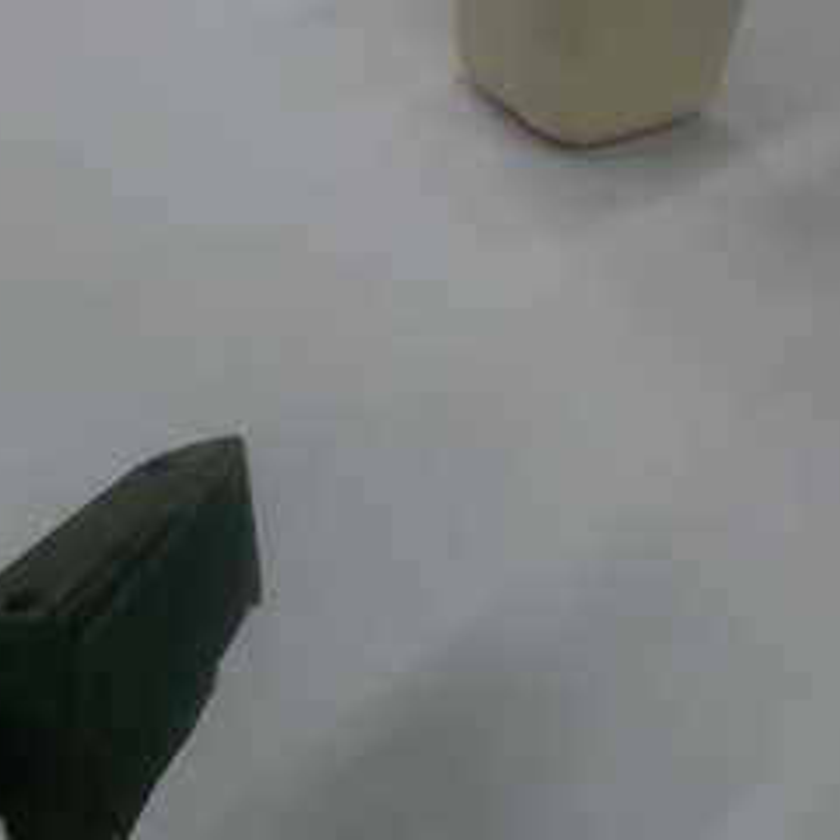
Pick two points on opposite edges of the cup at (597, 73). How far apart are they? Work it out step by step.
True size: about 9.3 cm
Edges: (463, 73), (722, 73)
Apparent size = 722 - 463 = 259 px
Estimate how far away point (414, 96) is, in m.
0.280
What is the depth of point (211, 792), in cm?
12.5
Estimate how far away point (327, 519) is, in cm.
16.1
